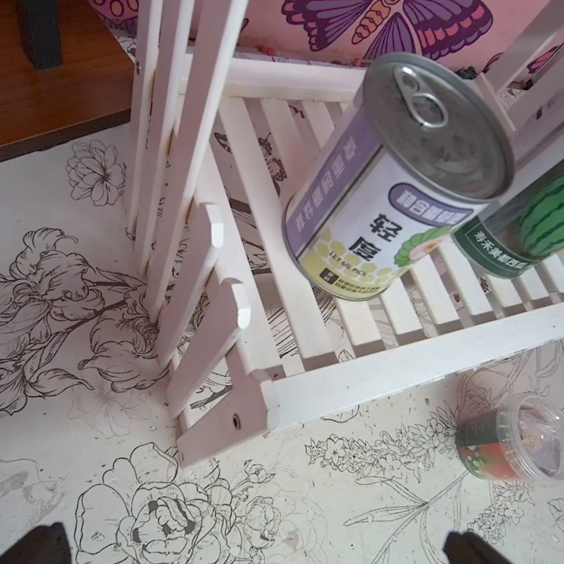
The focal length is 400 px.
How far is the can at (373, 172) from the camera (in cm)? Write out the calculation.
Actual span ~ 6.5 cm
Endpoints: (326, 145), (461, 224)
Span in the image = sqrt((461 - 326)**2 + (224 - 145)**2) = 156 px
Depth = focal length * actual span / span in the image = 400 * 6.5 / 156 = 16.7 cm
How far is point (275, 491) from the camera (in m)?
0.304
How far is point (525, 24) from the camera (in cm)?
59.2
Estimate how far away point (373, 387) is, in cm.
19.4
